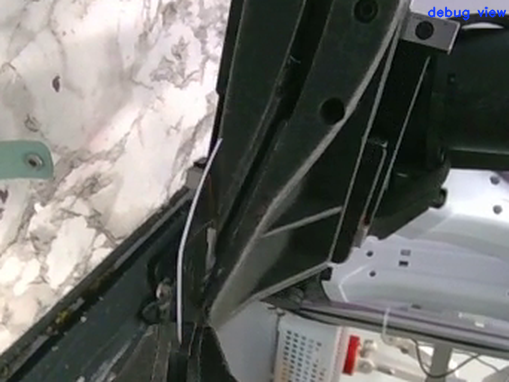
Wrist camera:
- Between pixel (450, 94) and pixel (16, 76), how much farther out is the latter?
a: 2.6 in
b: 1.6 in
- a: 2.6 in
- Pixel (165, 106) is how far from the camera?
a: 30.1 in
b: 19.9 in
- b: 19.9 in
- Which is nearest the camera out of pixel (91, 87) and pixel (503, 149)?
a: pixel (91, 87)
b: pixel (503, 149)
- b: pixel (503, 149)
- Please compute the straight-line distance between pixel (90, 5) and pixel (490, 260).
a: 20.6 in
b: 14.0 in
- b: 14.0 in
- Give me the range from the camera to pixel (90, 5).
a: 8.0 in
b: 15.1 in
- b: 15.1 in
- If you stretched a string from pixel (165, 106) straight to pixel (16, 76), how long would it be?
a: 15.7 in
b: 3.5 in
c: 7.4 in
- c: 7.4 in
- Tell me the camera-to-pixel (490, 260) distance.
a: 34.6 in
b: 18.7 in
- b: 18.7 in
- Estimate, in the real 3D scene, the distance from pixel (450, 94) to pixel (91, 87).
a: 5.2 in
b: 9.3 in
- b: 9.3 in
